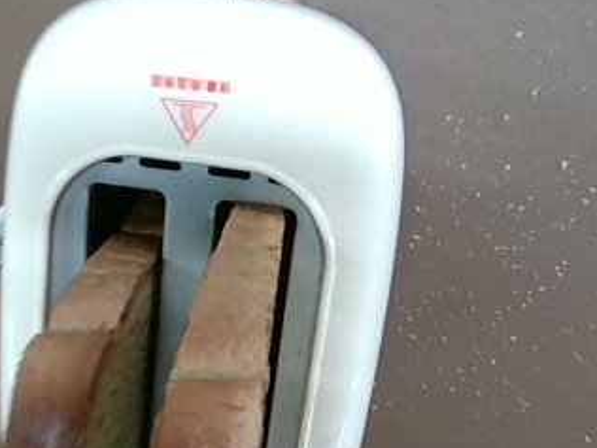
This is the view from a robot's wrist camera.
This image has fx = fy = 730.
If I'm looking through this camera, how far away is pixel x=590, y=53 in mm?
362 millimeters
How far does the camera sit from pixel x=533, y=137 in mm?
372 millimeters
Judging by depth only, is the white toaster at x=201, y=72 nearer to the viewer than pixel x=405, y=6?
yes
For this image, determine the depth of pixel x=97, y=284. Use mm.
206 millimeters
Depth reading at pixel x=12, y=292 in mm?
235 millimeters
